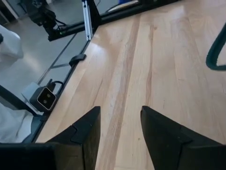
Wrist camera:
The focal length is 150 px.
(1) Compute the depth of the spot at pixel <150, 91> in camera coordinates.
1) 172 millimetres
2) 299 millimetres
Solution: 2
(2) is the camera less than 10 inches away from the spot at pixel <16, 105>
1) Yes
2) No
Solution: 2
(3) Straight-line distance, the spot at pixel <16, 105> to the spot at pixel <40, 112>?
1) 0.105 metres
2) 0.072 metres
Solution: 1
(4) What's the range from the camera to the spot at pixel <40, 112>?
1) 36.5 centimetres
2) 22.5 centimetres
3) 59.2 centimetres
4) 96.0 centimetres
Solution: 1
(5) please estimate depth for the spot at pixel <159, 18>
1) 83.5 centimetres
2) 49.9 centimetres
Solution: 2
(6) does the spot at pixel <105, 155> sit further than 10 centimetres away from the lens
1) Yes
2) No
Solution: 1
